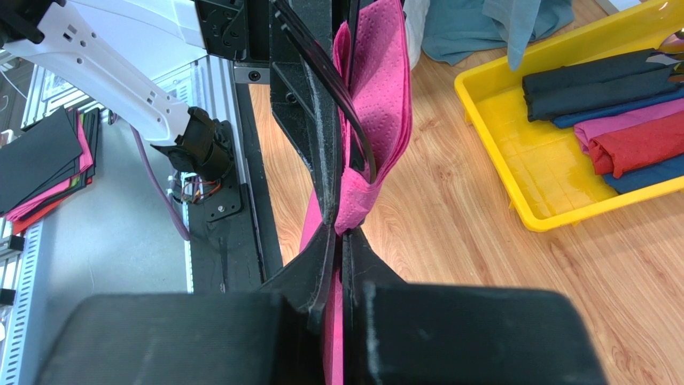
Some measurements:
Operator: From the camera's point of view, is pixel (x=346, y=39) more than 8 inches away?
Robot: no
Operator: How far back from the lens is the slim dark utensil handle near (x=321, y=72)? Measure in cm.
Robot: 11 centimeters
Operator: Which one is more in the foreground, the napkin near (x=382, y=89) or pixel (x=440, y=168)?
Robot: the napkin near (x=382, y=89)
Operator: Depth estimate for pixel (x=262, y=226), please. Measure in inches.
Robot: 22 inches
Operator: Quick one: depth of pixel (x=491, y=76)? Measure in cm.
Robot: 50 centimeters
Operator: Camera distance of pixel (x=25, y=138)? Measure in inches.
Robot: 32 inches
